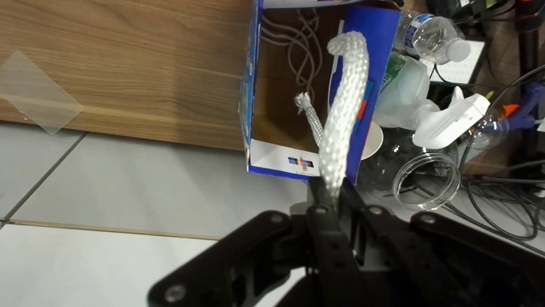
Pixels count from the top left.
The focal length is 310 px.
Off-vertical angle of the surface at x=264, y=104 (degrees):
87
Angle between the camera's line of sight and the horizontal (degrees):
60
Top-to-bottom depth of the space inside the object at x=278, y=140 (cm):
23
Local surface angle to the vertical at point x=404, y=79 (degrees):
38
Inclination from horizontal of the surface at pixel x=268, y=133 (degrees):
89
